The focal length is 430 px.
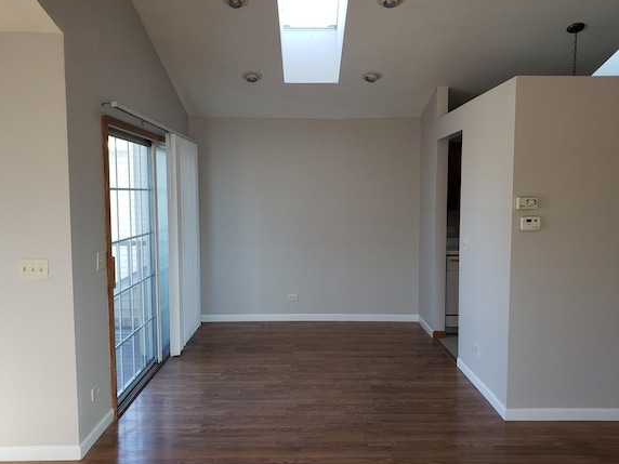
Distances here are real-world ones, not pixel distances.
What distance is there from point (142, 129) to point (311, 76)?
193 cm

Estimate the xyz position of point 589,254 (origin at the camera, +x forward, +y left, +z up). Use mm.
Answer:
(3011, -1930, -157)

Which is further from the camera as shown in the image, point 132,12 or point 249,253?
point 249,253

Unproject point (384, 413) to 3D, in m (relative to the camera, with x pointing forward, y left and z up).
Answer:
(3.17, -0.55, -1.32)

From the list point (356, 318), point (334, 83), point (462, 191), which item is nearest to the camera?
point (462, 191)

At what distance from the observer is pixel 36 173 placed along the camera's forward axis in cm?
246

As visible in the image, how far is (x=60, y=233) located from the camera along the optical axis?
2495mm

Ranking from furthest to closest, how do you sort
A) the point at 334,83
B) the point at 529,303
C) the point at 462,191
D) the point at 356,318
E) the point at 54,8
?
the point at 356,318
the point at 334,83
the point at 462,191
the point at 529,303
the point at 54,8

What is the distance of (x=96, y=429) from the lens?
9.23 ft

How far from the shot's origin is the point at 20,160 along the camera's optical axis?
2.45 metres

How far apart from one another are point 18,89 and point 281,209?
3284 millimetres

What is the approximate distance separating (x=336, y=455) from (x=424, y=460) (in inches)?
20.9

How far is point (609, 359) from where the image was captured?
3.05 m

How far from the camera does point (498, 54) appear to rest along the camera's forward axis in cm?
412

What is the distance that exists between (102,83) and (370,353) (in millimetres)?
3353

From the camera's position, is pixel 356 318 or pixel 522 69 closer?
pixel 522 69

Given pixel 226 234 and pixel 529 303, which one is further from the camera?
pixel 226 234

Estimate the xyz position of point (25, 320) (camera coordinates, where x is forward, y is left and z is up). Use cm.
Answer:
(251, 165, -51)

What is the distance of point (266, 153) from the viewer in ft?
17.6

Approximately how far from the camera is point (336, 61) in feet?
14.9

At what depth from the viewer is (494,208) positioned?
10.7 ft

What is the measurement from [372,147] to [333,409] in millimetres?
3246

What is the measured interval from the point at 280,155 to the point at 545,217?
3204mm
